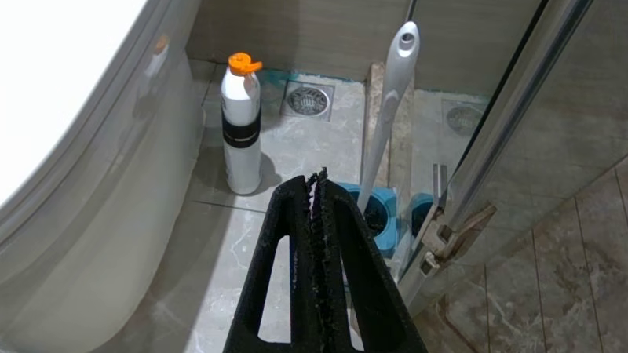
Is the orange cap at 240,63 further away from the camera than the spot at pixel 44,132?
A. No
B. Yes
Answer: B. Yes
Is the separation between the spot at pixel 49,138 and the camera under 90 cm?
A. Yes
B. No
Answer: A. Yes
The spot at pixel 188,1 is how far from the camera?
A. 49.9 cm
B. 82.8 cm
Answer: A. 49.9 cm
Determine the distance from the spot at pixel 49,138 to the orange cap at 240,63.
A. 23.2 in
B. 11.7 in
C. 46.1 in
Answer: B. 11.7 in
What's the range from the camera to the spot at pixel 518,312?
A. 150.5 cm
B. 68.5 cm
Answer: B. 68.5 cm
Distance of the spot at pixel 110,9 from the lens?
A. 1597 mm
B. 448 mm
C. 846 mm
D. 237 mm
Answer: B. 448 mm
